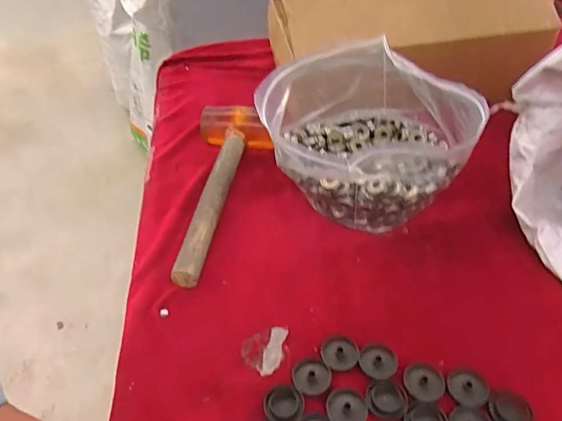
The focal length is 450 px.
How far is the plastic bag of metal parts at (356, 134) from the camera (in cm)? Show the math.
Edges: (267, 75), (449, 185)
Actual span ~ 23.2 cm
Span in pixels = sqrt((449 - 267)**2 + (185 - 75)**2) = 213 px
Distance from the camera = focal length * actual span / span in pixels = 450 * 23.2 / 213 = 49.0 cm
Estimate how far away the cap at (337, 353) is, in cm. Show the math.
Edges: (320, 353), (359, 353)
Actual span ~ 3.6 cm
Span in pixels = 359 - 320 = 39 px
Distance from the camera = focal length * actual span / span in pixels = 450 * 3.6 / 39 = 41.5 cm
